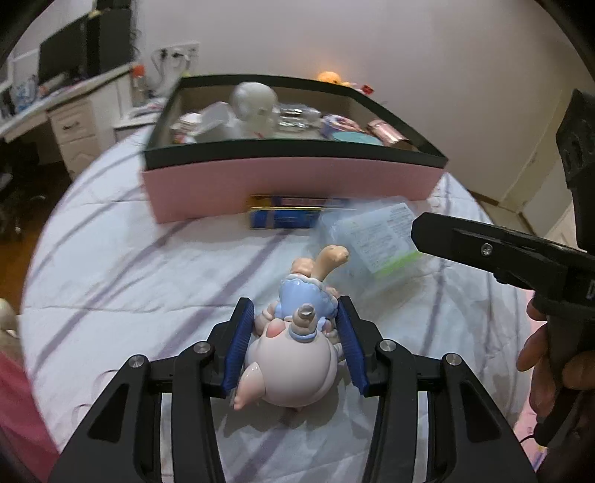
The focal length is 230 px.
**Is the spot at column 428, row 194 nearer to the camera than the spot at column 282, row 286, or the other way round?**
The spot at column 282, row 286

**Which has the larger depth value, the spot at column 141, row 115 or the spot at column 163, row 317?**
The spot at column 141, row 115

**which one is more distant the spot at column 324, row 399 or the spot at column 238, row 373**
The spot at column 324, row 399

**What's the camera depth reading for the spot at column 282, row 436?**
8.1 centimetres

